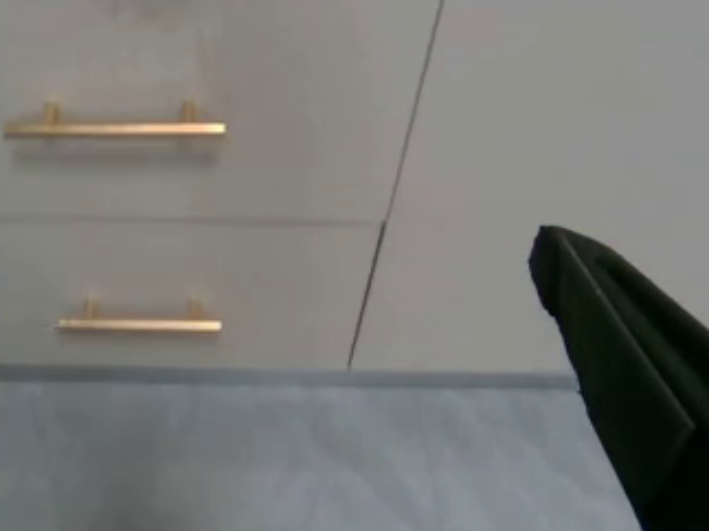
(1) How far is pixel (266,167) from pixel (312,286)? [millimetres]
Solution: 180
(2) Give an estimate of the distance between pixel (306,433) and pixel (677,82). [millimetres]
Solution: 504
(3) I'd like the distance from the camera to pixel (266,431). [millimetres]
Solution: 824
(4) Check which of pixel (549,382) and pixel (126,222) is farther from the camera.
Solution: pixel (549,382)
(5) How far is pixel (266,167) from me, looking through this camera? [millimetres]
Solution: 596
